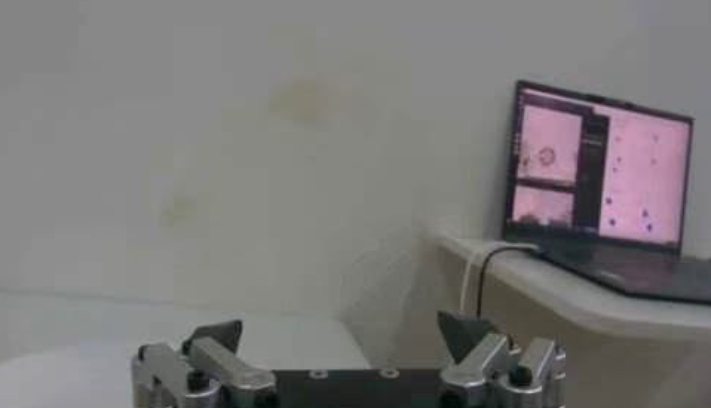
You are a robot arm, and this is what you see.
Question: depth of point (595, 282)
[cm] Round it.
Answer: around 59cm

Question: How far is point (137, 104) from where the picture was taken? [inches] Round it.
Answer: around 26in

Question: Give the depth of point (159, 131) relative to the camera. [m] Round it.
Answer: around 0.67m

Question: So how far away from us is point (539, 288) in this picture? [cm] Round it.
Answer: around 54cm

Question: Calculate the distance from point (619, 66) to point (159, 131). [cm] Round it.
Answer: around 77cm

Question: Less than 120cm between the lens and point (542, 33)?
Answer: yes

